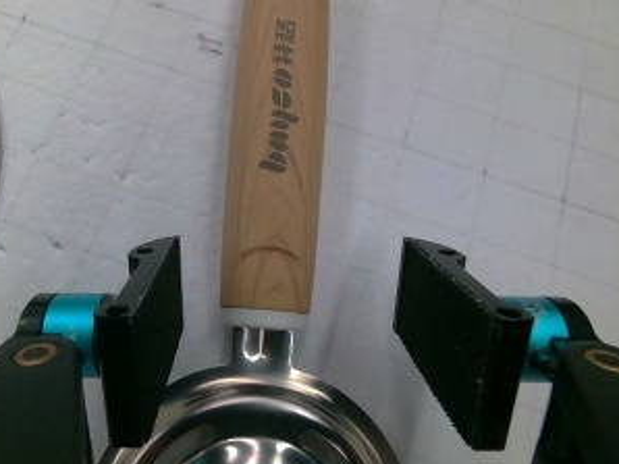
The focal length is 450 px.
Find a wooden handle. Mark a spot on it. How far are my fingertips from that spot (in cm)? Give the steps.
Where the fingertips would meet: pixel (285, 279), depth ≈ 11.4 cm
Wooden handle: pixel (279, 107), depth ≈ 10.6 cm
Ahead = object depth - fingertip depth = 10.6 - 11.4 = -0.8 cm
Right of the fingertips ≈ -0.2 cm
Down from the fingertips ≈ -4.1 cm
Straight-line distance = √(ahead² + right² + down²) = √((-0.8)² + (-0.2)² + (-4.1)²) = 4.2 cm
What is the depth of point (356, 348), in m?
0.114
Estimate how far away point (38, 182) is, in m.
0.122
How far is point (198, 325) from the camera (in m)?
0.114
